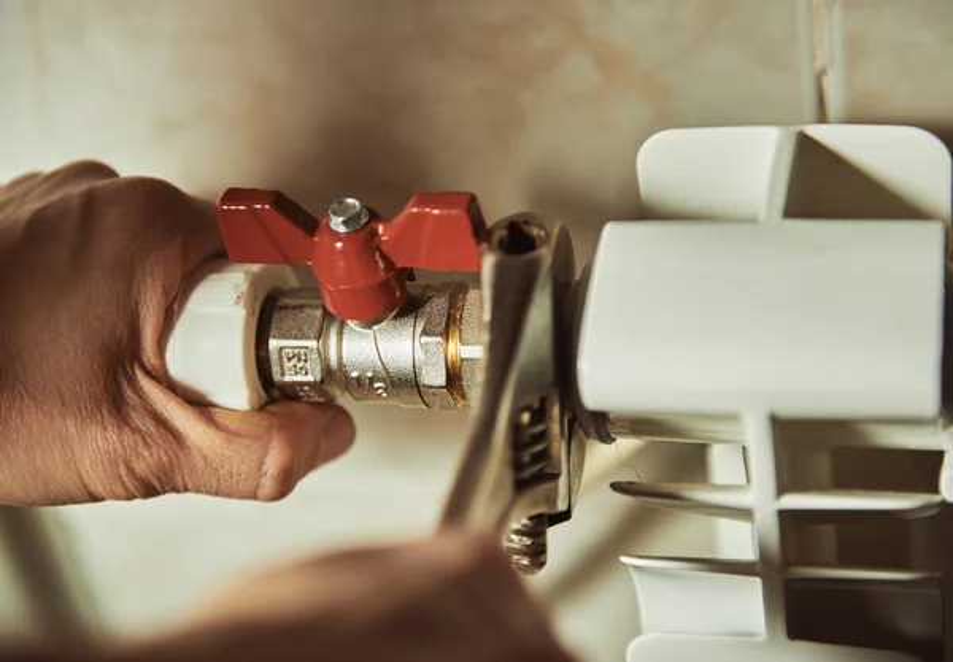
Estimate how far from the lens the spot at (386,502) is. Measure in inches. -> 17.3
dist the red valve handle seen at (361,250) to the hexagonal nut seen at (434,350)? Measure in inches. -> 1.1
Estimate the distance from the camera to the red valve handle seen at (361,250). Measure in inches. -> 13.6
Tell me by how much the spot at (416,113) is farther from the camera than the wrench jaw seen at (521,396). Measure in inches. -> 3.7
